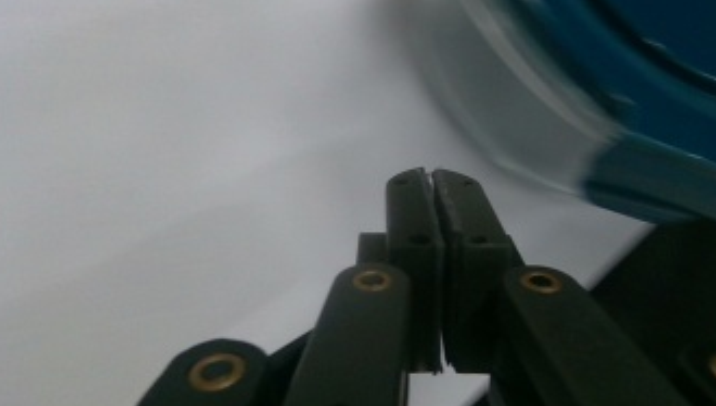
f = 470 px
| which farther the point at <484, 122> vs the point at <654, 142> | the point at <484, 122> |
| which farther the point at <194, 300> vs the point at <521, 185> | the point at <521, 185> |
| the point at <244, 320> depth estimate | 13 centimetres |
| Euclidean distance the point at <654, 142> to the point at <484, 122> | 7 centimetres |
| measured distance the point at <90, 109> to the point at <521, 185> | 14 centimetres |
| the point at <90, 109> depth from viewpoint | 14 centimetres |
